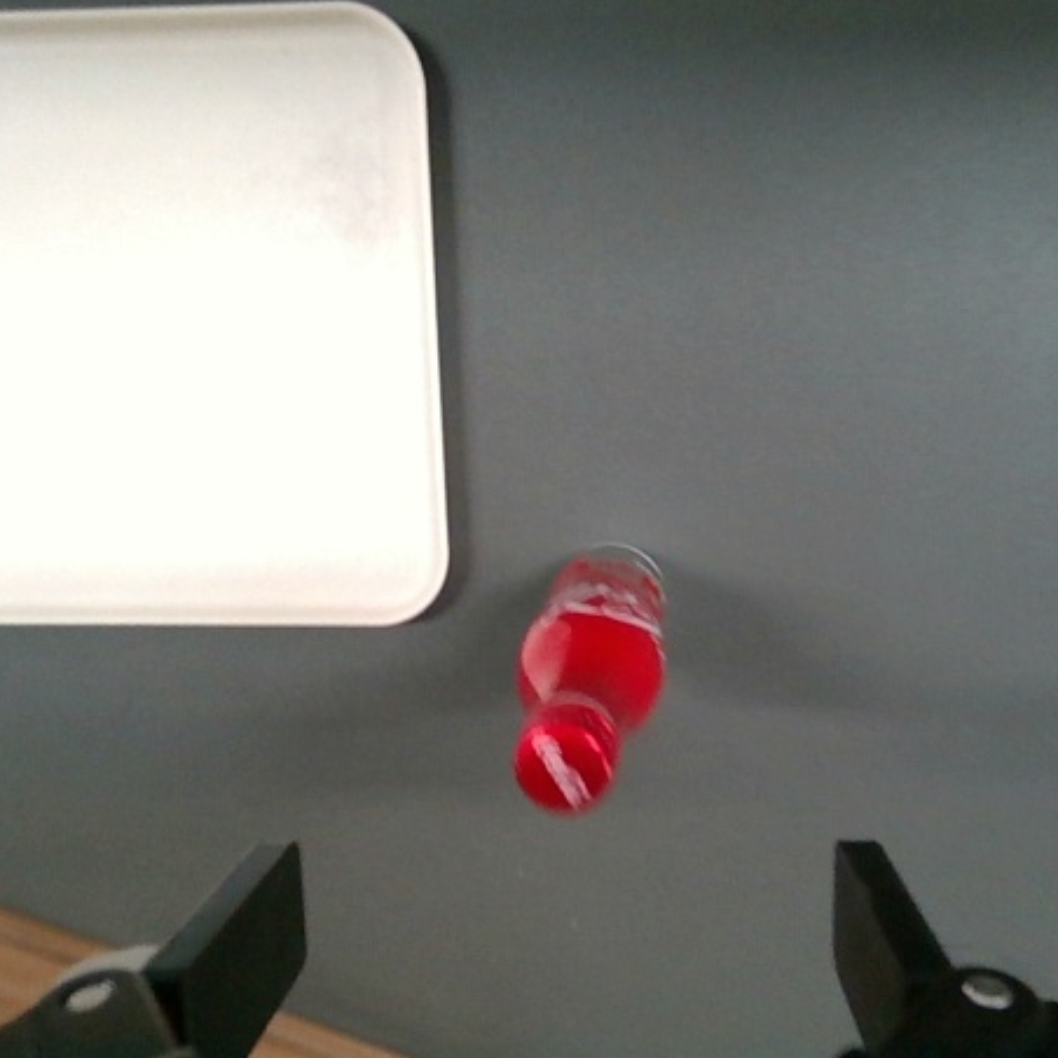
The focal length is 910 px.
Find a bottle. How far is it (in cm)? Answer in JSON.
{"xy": [591, 675], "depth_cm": 27.7}
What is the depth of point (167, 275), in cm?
40.4
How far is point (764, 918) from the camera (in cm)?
45.5
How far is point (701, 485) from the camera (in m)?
0.414
